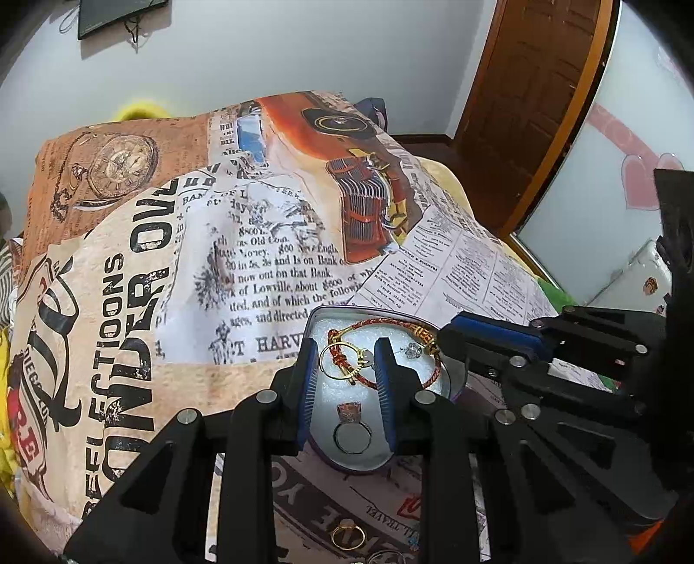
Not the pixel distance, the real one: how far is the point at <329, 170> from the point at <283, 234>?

193 mm

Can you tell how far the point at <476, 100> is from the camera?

1439 mm

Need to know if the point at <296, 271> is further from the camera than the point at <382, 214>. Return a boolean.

false

